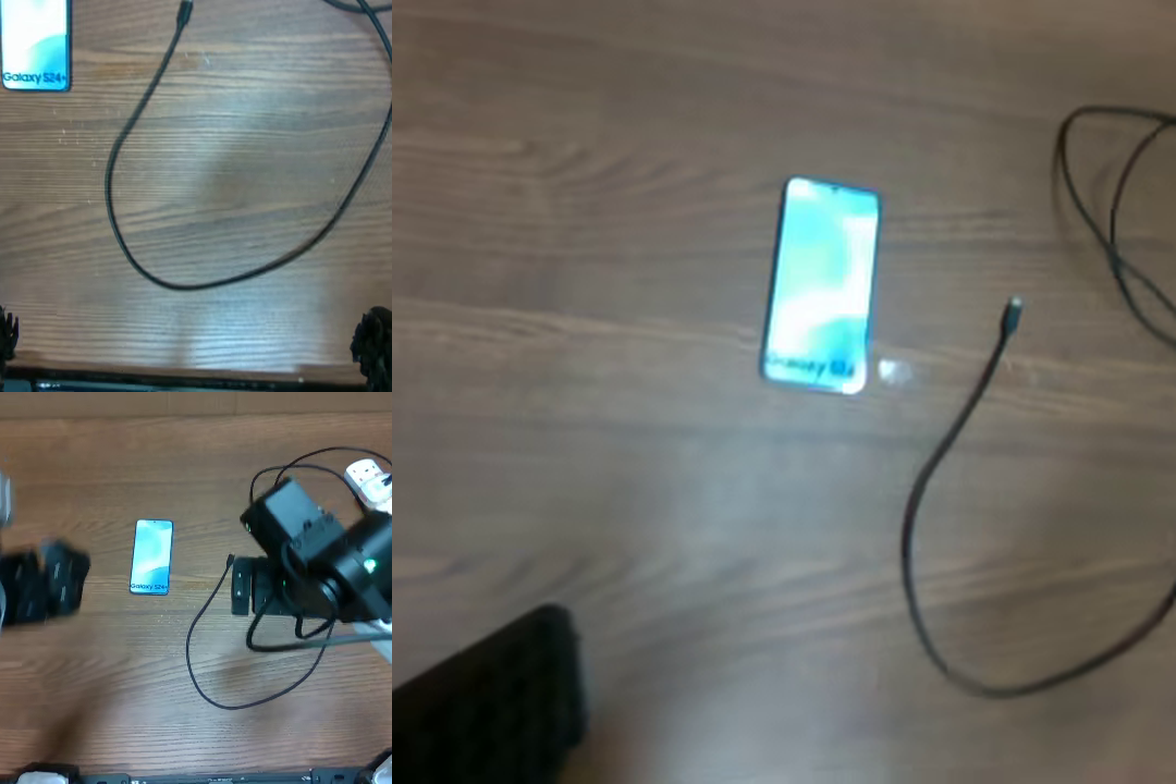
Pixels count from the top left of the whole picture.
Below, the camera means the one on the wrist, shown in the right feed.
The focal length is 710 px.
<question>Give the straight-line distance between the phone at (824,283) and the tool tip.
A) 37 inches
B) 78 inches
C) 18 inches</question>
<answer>C</answer>
